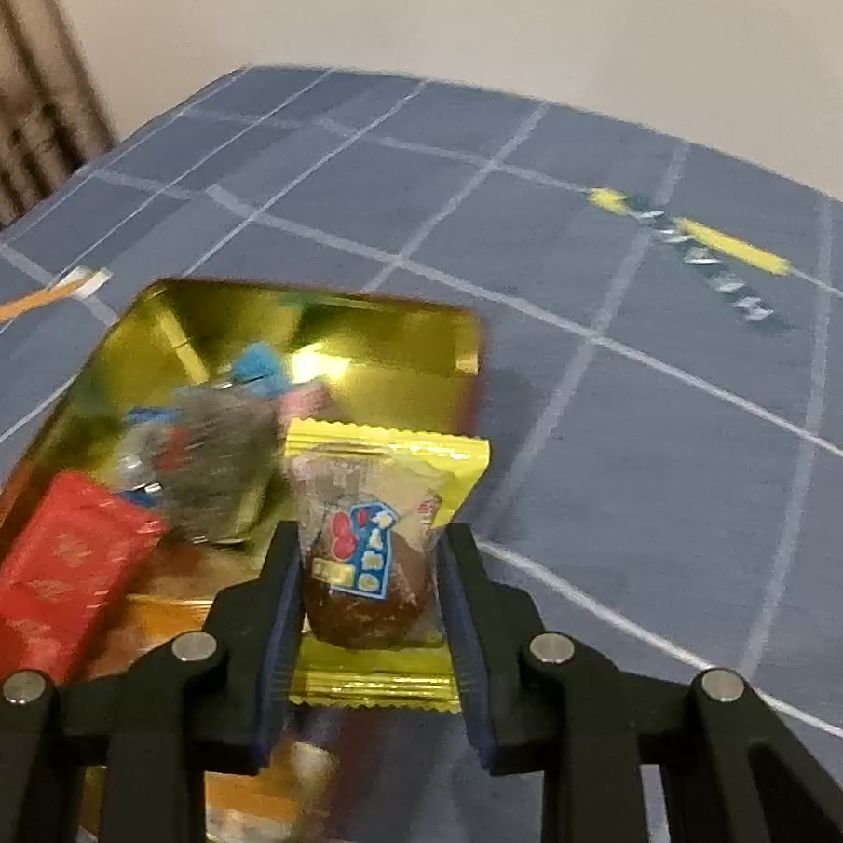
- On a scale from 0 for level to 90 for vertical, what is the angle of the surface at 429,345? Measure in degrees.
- 88°.
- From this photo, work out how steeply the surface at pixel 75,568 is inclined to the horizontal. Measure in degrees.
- 11°.
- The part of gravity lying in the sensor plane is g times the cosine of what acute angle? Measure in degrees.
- 55°.
